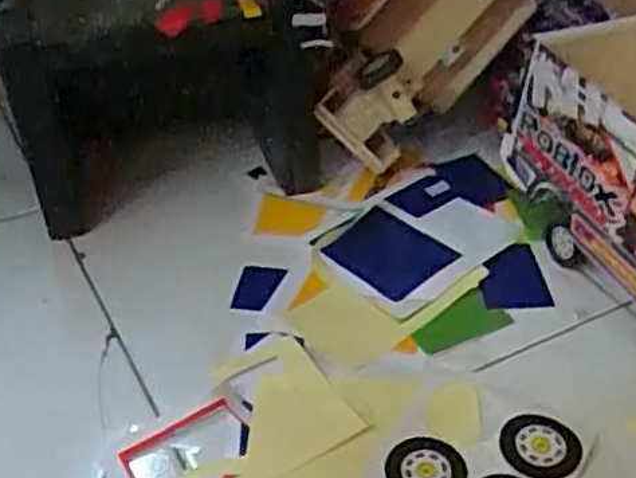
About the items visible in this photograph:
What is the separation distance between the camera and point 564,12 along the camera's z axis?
84.3cm

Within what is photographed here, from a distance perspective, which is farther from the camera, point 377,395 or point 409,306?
point 409,306

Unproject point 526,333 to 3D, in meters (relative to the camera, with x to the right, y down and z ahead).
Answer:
(0.177, 0.080, 0.712)

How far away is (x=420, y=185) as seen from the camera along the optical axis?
0.876m

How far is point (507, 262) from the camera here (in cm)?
77.2

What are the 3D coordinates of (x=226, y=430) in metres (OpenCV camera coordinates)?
(-0.069, 0.143, 0.624)

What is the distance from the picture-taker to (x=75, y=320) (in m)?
0.706

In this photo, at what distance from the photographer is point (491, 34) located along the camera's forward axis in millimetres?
890

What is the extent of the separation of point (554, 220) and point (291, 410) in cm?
31.1

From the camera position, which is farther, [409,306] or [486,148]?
[486,148]

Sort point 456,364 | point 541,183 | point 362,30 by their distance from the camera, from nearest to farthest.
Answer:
1. point 456,364
2. point 541,183
3. point 362,30

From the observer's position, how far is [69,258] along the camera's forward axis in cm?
77.9

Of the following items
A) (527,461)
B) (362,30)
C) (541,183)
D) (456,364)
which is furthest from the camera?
(362,30)

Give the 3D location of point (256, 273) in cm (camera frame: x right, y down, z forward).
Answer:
(-5.7, 3.2, 77.5)

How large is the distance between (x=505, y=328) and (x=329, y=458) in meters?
0.204

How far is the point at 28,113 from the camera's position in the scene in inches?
38.68

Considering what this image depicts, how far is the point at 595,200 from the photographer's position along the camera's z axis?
69.4 cm

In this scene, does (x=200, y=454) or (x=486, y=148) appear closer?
(x=200, y=454)

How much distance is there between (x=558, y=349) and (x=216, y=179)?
0.405 m

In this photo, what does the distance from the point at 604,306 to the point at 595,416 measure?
13.5cm

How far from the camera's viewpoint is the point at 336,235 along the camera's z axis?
2.640 feet

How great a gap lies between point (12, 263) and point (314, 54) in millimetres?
354

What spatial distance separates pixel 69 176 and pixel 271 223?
414mm
